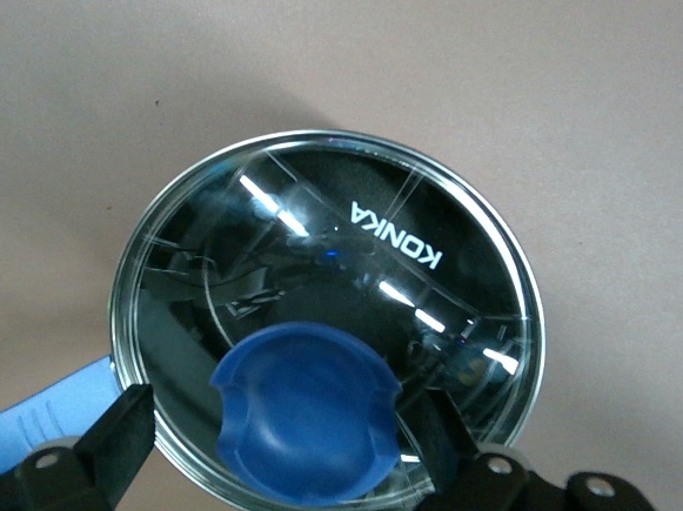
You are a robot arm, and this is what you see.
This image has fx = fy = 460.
axial distance tip to the lid located at (341, 230) = 5 cm.
lateral correction for the lid located at (341, 230) = Right.
the lid located at (341, 230) vertical offset from gripper line, tool frame = 6 cm up.
